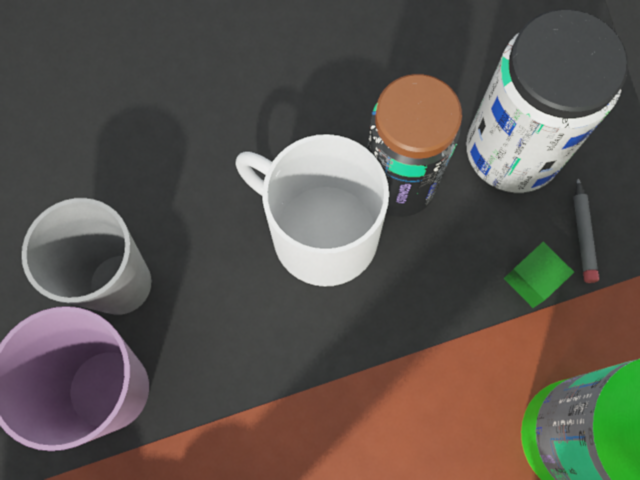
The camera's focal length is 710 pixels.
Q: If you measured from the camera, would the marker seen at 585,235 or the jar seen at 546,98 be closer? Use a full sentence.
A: Looking at the marker seen at 585,235 and the jar seen at 546,98, the camera sits closer to the jar.
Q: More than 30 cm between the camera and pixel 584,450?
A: Yep
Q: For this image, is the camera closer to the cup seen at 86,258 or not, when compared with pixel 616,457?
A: Nope
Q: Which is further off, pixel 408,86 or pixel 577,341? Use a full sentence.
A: Given pixel 408,86 and pixel 577,341, the farther one from the lens is pixel 577,341.
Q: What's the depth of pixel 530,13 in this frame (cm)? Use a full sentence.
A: The camera is separated from pixel 530,13 by 65.4 cm.
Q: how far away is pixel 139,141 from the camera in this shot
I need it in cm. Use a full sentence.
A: From where the picture was taken, pixel 139,141 is about 62.3 cm away.
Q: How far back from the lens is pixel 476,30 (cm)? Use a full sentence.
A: The distance from the camera to pixel 476,30 is 65.0 cm.
